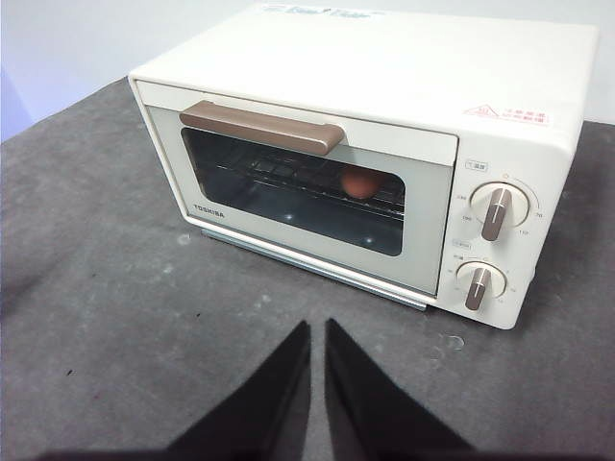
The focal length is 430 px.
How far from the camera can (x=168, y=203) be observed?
58.0 centimetres

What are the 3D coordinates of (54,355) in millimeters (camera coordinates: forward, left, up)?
(412, 247, -120)

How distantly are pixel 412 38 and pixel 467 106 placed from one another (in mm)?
132

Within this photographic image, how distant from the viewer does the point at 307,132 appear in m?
0.31

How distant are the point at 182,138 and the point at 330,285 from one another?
207 millimetres

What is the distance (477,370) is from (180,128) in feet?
1.12

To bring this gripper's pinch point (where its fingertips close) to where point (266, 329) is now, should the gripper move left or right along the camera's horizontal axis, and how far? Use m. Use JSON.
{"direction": "left", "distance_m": 0.047}

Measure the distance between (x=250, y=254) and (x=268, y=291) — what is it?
0.06 m

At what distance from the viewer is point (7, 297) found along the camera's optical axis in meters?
0.47

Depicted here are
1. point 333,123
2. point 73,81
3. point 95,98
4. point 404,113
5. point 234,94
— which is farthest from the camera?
point 73,81

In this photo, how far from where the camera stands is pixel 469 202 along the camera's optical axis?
0.978 ft

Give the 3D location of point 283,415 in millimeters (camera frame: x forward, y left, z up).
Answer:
(76, 5, -33)

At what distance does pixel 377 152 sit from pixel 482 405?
0.21 m

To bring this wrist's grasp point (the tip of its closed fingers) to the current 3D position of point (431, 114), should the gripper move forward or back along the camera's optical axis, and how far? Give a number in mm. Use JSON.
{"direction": "forward", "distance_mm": 159}

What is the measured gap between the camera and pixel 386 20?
0.43 meters

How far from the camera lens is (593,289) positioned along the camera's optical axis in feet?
1.37

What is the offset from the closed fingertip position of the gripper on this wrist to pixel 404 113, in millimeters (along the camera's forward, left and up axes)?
(163, -58, 106)

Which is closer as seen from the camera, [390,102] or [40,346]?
[390,102]

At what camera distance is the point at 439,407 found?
34.5 cm

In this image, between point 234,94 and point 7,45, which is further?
point 7,45

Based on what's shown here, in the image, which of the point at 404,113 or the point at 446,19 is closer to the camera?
the point at 404,113

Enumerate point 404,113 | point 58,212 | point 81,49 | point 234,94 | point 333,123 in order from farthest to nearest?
point 81,49 > point 58,212 > point 234,94 > point 333,123 > point 404,113

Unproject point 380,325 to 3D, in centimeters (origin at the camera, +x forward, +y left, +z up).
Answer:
(40.8, -6.1, -9.0)

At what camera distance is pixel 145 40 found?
0.93m

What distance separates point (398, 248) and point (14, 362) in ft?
1.22

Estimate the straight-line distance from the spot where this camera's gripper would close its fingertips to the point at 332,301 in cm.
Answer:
31.3

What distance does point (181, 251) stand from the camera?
507mm
